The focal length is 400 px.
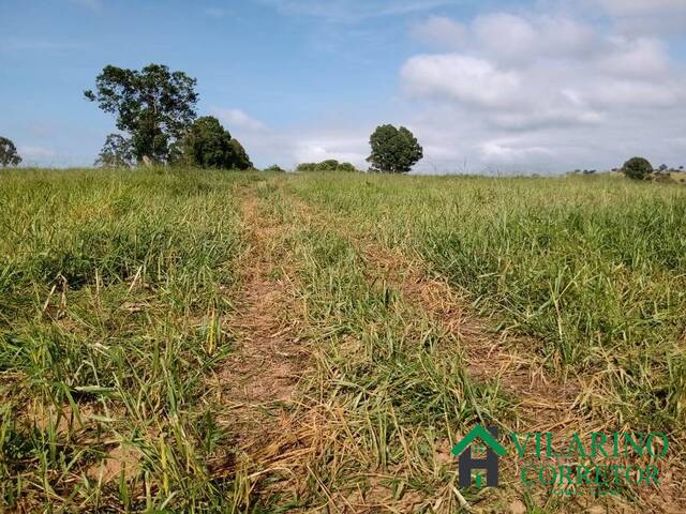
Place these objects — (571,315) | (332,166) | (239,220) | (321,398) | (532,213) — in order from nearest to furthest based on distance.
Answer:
(321,398) < (571,315) < (532,213) < (239,220) < (332,166)

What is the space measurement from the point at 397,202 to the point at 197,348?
191 inches

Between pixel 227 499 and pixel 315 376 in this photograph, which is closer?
pixel 227 499

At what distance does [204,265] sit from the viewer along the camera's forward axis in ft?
10.6

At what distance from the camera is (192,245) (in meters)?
3.62

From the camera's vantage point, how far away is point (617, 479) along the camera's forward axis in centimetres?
148

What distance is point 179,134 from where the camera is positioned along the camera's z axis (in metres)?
37.1

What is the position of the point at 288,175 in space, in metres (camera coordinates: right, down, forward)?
(-2.39, -3.62, 17.73)

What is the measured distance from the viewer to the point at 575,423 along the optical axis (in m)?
1.80

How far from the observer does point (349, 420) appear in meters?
1.80

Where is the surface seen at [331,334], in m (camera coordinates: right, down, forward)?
(-0.07, 0.47, 2.42)

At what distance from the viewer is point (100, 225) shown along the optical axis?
3.62m

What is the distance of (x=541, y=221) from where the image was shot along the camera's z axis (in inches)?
149

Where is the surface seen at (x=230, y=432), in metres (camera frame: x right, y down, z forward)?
(-0.49, 0.76, 1.75)

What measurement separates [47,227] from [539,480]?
3.98 meters

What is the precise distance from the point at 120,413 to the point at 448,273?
7.89ft

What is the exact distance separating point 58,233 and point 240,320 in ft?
5.92

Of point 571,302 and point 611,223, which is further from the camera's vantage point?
point 611,223

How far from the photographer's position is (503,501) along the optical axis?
55.6 inches

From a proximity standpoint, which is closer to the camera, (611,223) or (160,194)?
(611,223)

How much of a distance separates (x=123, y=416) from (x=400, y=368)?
1285mm

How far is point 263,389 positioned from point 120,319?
1.06 metres

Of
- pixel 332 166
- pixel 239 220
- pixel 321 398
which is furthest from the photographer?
pixel 332 166
